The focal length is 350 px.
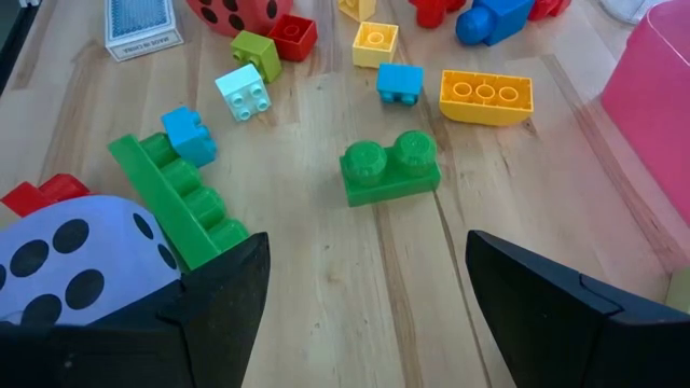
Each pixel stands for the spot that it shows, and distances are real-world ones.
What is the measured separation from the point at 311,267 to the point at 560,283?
0.17 meters

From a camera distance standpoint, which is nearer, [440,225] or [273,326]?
[273,326]

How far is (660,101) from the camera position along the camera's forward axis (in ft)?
0.70

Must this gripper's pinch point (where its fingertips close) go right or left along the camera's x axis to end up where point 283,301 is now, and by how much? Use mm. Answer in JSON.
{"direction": "left", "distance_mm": 49}

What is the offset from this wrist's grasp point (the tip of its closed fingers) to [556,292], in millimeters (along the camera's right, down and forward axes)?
(31, 1, -41)

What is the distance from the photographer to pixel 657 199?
22.8 centimetres

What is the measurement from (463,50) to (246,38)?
0.603 feet

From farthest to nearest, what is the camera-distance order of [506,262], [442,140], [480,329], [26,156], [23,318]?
1. [26,156]
2. [442,140]
3. [480,329]
4. [23,318]
5. [506,262]

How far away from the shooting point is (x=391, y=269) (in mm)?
221

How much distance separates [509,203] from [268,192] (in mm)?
167

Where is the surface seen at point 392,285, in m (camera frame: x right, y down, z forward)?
(0.030, 0.056, 0.217)

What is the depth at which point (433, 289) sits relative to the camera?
0.701 feet

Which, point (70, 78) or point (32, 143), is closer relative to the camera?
point (32, 143)

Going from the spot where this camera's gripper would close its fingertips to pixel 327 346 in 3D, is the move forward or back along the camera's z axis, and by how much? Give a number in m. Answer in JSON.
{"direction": "forward", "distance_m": 0.095}

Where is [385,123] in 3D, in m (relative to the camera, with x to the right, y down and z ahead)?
(0.032, -0.055, 0.274)

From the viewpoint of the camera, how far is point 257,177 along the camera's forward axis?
26.1cm

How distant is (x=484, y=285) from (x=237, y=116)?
236 mm

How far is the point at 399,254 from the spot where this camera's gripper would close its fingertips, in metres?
0.12

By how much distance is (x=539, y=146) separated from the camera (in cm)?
25.3

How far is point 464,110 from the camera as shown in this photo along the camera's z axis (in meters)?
0.25

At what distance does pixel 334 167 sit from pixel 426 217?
7.5cm

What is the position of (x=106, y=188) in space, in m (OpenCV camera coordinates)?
(-0.183, -0.005, 0.267)

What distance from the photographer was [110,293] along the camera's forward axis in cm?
14.8

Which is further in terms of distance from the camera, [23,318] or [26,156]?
[26,156]

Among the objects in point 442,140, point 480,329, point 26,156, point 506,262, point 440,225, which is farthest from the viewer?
point 26,156

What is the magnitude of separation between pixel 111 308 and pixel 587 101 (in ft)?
1.09

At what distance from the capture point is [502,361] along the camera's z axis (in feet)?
0.63
